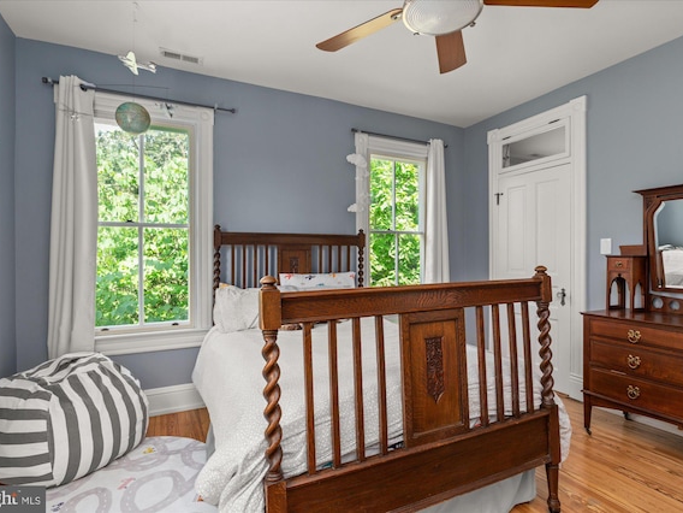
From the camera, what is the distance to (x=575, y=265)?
344cm

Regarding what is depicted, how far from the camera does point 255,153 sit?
3545mm

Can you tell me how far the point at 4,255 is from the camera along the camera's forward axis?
2594mm

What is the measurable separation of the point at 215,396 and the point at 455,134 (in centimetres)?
388

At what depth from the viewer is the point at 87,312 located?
287 centimetres

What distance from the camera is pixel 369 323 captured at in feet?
10.2

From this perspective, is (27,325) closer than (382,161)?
Yes

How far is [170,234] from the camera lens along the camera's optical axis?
3.30m

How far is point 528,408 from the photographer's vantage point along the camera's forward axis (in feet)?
6.12

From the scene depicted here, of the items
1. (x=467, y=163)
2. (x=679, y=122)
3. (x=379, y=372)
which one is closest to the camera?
(x=379, y=372)

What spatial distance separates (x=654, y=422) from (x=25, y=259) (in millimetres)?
4589

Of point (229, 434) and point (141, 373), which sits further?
point (141, 373)

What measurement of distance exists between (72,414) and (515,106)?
172 inches

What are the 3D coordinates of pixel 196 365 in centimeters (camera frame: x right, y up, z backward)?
(-108, -81, -302)

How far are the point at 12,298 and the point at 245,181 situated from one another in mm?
1834

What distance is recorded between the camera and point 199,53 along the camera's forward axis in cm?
300

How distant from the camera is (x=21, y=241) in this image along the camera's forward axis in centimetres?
280

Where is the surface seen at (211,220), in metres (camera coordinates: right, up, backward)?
(-1.07, 0.29, -3.33)

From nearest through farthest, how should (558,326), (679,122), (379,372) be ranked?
(379,372) < (679,122) < (558,326)

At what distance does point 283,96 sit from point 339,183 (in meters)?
0.94

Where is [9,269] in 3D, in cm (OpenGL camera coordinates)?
(-218, -8, -267)

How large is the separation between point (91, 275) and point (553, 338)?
3864 mm

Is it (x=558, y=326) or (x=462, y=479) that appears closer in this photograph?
(x=462, y=479)
